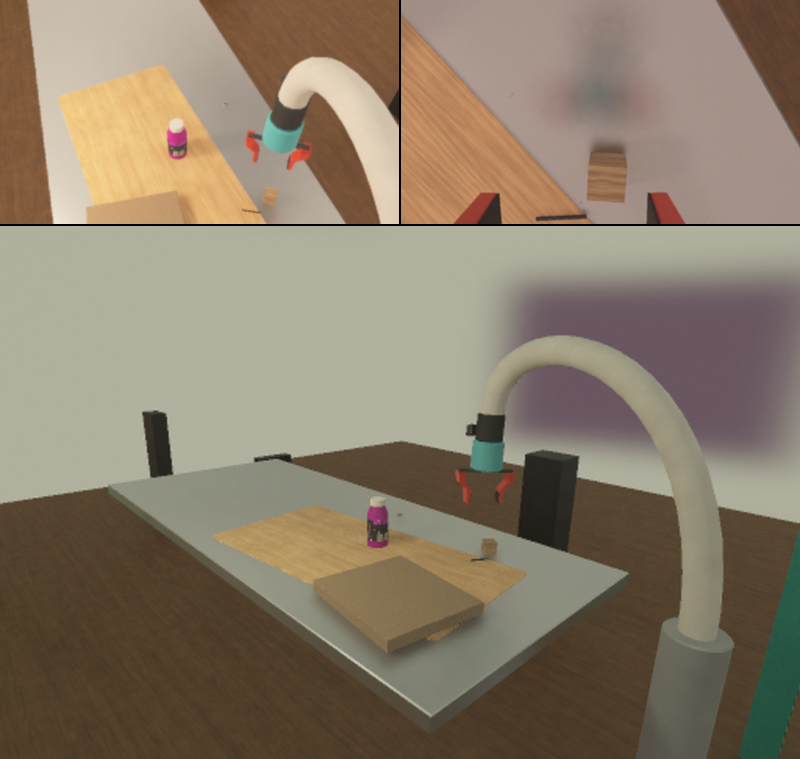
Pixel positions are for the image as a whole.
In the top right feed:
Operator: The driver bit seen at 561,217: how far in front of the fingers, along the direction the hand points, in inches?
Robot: Approx. 4.0 inches
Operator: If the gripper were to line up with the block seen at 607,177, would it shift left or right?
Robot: Right
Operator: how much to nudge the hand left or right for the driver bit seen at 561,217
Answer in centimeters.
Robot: 1.7 centimeters left
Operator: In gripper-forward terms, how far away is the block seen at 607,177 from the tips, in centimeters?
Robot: Approx. 7.8 centimeters
